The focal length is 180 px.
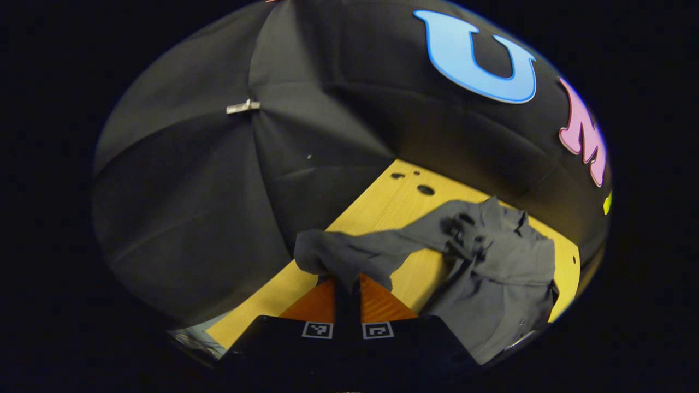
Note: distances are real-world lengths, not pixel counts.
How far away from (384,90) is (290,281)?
1.845 feet

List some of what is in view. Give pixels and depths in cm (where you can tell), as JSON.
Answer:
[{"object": "sleeve", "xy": [350, 253]}, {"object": "shirt", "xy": [502, 273]}, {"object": "table", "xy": [382, 207], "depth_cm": 41.0}]

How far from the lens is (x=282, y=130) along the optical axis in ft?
1.593

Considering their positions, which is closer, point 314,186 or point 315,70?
point 315,70

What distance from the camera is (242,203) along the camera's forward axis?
511mm

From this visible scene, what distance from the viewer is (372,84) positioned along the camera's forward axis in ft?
1.296

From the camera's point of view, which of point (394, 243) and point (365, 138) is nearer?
point (394, 243)

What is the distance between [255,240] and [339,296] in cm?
61.4

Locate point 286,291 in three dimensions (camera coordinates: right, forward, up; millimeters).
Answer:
(-99, 232, -165)

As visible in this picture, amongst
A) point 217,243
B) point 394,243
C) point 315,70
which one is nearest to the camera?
point 394,243

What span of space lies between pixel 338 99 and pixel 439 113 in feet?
1.039

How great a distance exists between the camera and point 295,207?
661 millimetres

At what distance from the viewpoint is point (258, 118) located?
0.417m

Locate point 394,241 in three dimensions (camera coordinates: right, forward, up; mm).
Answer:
(85, 315, -88)

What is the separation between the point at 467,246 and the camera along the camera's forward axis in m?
0.277

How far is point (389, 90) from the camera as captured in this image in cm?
38.9

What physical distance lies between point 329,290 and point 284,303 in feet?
0.536

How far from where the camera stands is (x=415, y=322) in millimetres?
67
